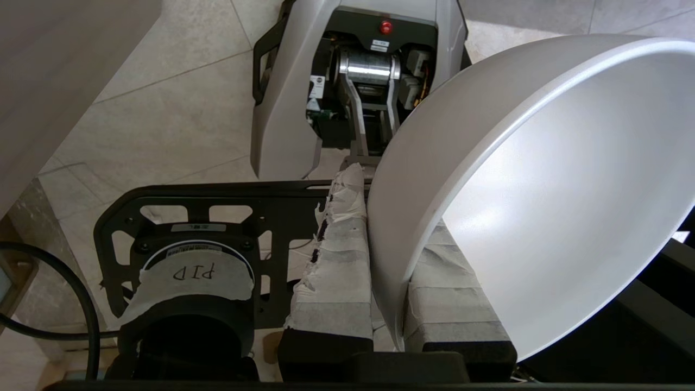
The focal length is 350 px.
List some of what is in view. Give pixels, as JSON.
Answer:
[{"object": "dish", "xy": [543, 190]}]

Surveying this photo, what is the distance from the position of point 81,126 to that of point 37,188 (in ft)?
1.009

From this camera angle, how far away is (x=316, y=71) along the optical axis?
89.1 centimetres

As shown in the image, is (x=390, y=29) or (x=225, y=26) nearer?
(x=390, y=29)

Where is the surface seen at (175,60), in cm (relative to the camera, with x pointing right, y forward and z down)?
(-49.2, 101.0, -40.4)

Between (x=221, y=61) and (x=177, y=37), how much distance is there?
0.414ft

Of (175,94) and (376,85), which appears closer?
(376,85)

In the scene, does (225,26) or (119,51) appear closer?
(119,51)

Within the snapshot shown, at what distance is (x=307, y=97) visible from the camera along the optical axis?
0.918 metres

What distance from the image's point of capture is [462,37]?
880 mm

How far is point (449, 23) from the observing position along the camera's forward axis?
84.6cm

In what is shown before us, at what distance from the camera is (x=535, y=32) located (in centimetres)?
114.6

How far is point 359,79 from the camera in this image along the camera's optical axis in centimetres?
91.0

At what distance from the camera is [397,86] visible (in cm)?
95.0

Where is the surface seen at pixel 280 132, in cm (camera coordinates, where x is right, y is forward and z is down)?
(-17.7, 93.8, -18.0)

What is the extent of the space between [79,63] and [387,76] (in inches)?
25.83

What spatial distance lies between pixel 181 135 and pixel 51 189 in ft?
1.635

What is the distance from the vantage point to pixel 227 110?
3.724ft
